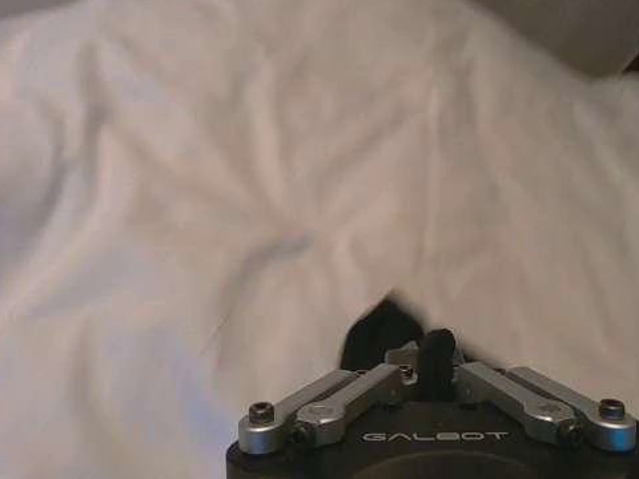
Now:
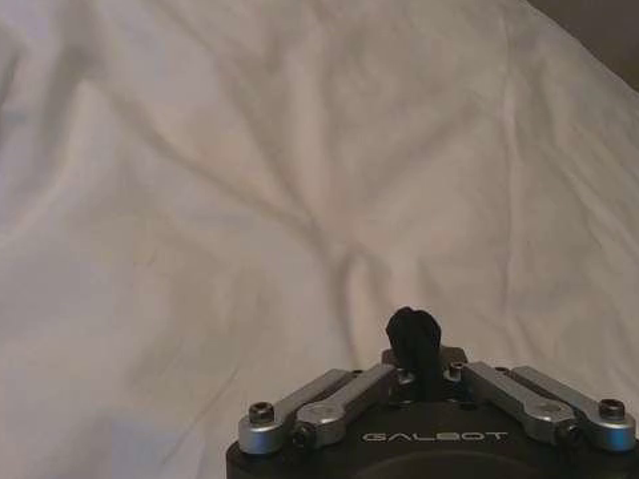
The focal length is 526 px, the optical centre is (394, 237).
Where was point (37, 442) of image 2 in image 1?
[124, 358]
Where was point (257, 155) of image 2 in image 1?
[231, 172]
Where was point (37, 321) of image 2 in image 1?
[108, 293]
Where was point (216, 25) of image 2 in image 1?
[189, 74]
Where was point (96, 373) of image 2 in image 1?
[149, 320]
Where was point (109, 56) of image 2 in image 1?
[117, 111]
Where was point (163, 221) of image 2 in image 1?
[173, 226]
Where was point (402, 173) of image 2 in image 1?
[342, 174]
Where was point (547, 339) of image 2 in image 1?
[455, 287]
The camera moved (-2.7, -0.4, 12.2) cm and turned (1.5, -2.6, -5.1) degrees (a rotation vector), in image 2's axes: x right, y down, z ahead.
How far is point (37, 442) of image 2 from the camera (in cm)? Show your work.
In image 1: (124, 358)
Lens distortion: small
Corrected for the turn = (124, 358) rotated by (-1.5, 2.6, 5.1) degrees = (142, 347)
Parallax in x = 142 - 37 = 105 px
Pixels from centre = 142 - 394 = -252 px
Depth = (focal length * move right - pixels from centre * move ahead) / parallax = (526 * (-2.7) - (-252) * 12.2) / 105 = (-1420.2 - (-3074.4)) / 105 = 1654.2 / 105 = 15.8 cm
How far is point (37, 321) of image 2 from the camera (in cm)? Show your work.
In image 1: (108, 293)
Lens distortion: small
Corrected for the turn = (108, 293) rotated by (-1.5, 2.6, 5.1) degrees = (133, 281)
Parallax in x = 133 - 37 = 96 px
Pixels from centre = 133 - 394 = -261 px
Depth = (focal length * move right - pixels from centre * move ahead) / parallax = (526 * (-2.7) - (-261) * 12.2) / 96 = (-1420.2 - (-3184.2)) / 96 = 1764 / 96 = 18.4 cm
